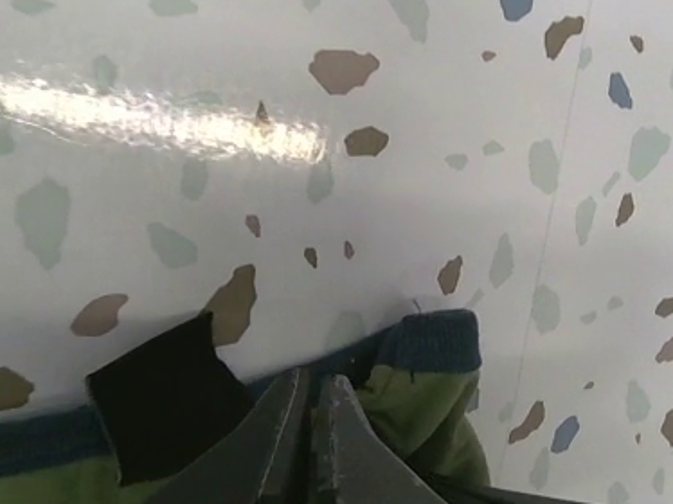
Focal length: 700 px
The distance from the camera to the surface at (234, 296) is 18.4 centimetres.
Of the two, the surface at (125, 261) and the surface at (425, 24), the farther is the surface at (425, 24).
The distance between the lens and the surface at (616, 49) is 23.8 centimetres.
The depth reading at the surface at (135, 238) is 16.8 centimetres.
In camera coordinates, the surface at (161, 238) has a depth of 17.1 centimetres.
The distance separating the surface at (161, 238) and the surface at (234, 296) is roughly 2.5 centimetres.
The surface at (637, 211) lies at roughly 25.9 centimetres from the camera.
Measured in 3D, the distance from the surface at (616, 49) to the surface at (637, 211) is 6.0 centimetres.
